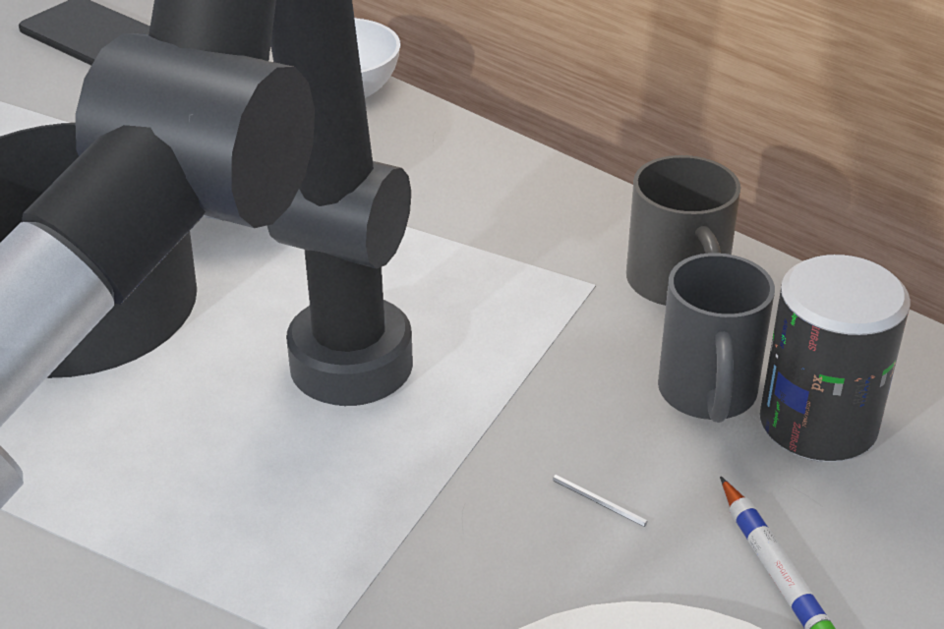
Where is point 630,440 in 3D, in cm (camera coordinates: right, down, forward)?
(10.0, 7.9, 87.9)

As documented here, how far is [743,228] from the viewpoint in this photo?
118.4 cm

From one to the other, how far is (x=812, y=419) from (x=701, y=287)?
0.385ft

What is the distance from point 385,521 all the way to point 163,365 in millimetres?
210

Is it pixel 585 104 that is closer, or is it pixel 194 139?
pixel 194 139

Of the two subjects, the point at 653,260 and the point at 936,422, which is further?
the point at 653,260

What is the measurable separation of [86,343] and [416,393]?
217 mm

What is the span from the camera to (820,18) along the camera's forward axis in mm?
1034

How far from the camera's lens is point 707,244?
92.7 centimetres

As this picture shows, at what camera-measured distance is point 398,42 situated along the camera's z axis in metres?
1.199

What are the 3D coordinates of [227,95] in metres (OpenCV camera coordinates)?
(-0.087, -0.078, 0.502)

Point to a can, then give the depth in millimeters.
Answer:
[833,357], 807 millimeters

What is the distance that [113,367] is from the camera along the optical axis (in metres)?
0.932

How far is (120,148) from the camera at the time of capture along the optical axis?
1.656ft

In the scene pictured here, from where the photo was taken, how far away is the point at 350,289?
861 mm

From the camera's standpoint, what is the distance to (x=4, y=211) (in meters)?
1.008

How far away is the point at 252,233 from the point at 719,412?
396 mm

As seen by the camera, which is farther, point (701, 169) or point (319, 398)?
point (701, 169)
